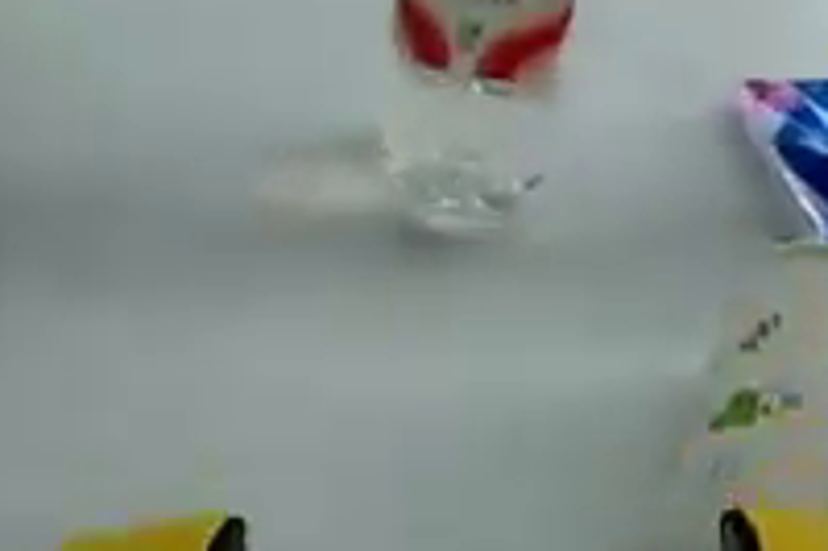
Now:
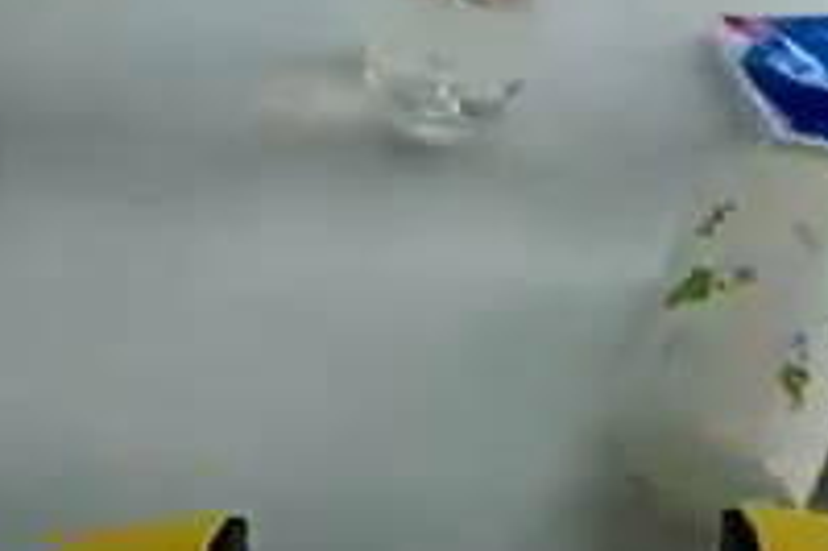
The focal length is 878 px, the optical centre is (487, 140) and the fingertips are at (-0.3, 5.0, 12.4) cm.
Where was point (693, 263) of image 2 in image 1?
[737, 382]
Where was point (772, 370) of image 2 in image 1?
[821, 498]
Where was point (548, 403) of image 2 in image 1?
[579, 514]
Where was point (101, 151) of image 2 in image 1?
[100, 241]
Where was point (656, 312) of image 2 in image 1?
[697, 431]
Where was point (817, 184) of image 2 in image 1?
out of view
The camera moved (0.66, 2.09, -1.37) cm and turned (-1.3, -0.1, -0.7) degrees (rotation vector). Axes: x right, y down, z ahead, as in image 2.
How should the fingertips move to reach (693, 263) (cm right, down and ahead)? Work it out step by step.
Same point in image 1: (737, 382)
Lens distortion: too large to triangulate
Estimated depth ≈ 19.7 cm
Right of the camera ≈ 4.8 cm
Down from the camera ≈ 2.8 cm
Offset = (right, down, depth) - fingertips = (4.8, 2.8, 19.7) - (-0.3, 5.0, 12.4) = (5.1, -2.2, 7.3) cm
Is that point where the fingertips would close? no
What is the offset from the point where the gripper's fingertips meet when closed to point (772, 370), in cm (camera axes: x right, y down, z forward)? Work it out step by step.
Same point in image 1: (821, 498)
Lens distortion: too large to triangulate
Estimated depth ≈ 17.1 cm
Right of the camera ≈ 5.9 cm
Down from the camera ≈ 4.8 cm
Offset = (right, down, depth) - fingertips = (5.9, 4.8, 17.1) - (-0.3, 5.0, 12.4) = (6.2, -0.2, 4.7) cm
Is that point where the fingertips would close? no
